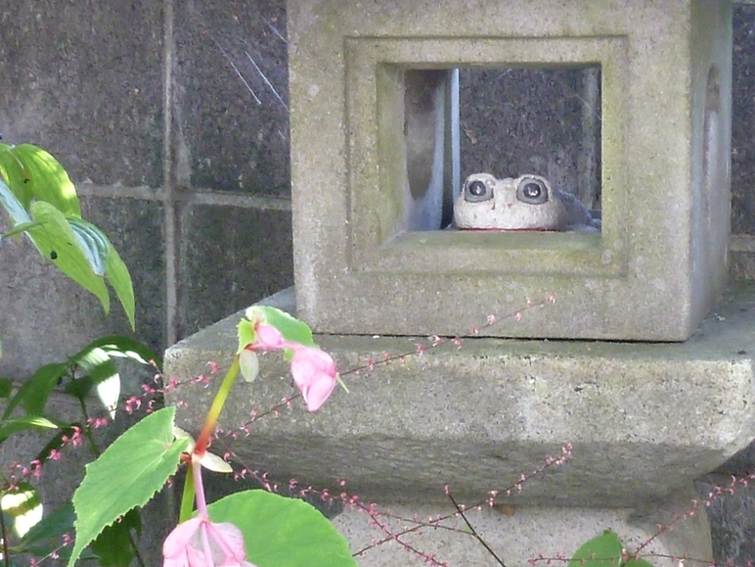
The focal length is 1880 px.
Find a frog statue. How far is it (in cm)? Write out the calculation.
Position in the image: (519, 206)
Opposite edges: (456, 199), (598, 221)
Apparent size = √((598 − 456)² + (221 − 199)²) = 144 px
True size ≈ 10.2 cm
Depth = focal length × true size / apparent size = 1880 × 10.2 / 144 = 133.2 cm
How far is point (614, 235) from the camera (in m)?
1.23
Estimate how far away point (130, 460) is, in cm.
76.9
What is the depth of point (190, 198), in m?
1.76
